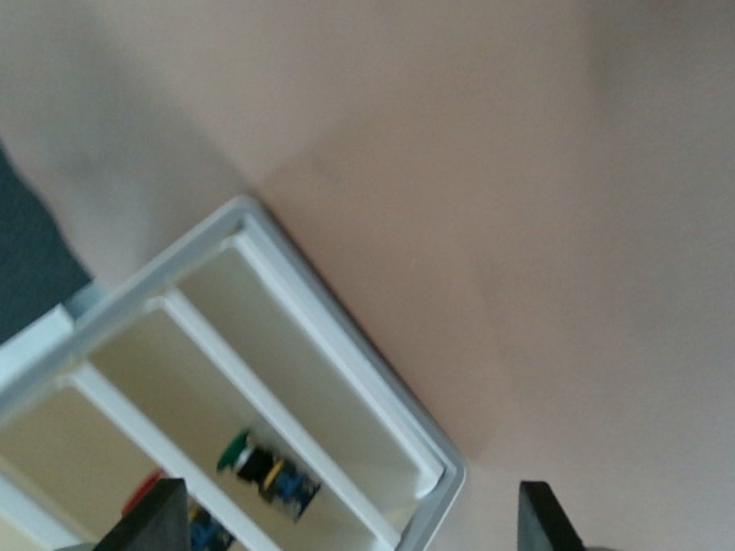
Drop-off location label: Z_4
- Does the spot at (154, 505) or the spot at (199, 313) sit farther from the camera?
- The spot at (199, 313)
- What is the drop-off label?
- Z_4
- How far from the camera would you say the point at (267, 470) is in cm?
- 43.5 cm
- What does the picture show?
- A white tray with dividers and a grey rim sits on a plain pinkish-beige surface, holding a couple of small colourful objects, with dark gripper tips at the bottom edge.
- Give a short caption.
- Divided tray with small colourful items
